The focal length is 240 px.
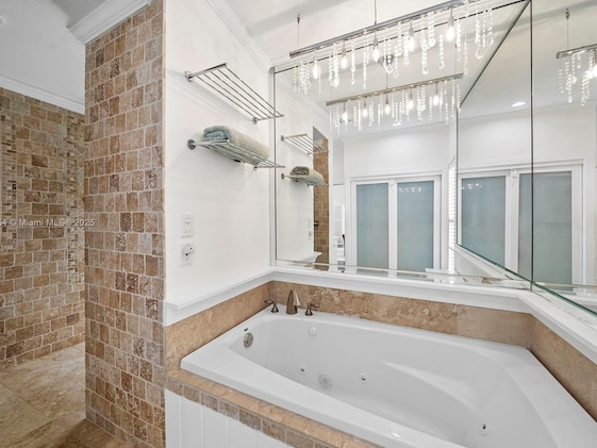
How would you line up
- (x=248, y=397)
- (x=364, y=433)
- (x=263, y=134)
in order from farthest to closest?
(x=263, y=134), (x=248, y=397), (x=364, y=433)

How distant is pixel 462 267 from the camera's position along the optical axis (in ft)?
5.47

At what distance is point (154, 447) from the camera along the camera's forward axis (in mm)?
1243

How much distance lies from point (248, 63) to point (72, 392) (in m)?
2.76

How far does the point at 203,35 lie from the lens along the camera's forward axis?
1361 millimetres

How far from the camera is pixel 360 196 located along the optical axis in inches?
81.8

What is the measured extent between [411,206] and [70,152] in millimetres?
3314

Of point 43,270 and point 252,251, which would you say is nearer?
point 252,251

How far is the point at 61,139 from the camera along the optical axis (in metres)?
2.39

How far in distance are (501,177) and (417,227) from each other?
63 centimetres

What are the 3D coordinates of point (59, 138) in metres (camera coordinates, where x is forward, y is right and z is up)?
(2.37, -2.34, 0.84)

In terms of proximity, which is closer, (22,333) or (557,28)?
(557,28)

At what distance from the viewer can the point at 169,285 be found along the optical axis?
1.18 metres

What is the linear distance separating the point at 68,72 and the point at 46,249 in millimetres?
1578

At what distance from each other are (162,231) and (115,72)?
3.14 feet

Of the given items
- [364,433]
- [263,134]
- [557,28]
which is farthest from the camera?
[263,134]

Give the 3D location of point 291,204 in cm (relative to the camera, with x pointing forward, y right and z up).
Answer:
(214, -6, 17)

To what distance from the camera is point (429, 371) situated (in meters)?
1.39

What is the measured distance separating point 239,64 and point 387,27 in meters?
0.95

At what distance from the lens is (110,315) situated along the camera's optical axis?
137 cm

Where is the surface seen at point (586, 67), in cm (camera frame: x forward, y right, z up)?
(105, 126, 68)

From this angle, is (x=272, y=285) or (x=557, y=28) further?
(x=272, y=285)

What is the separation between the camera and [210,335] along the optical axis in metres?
1.40
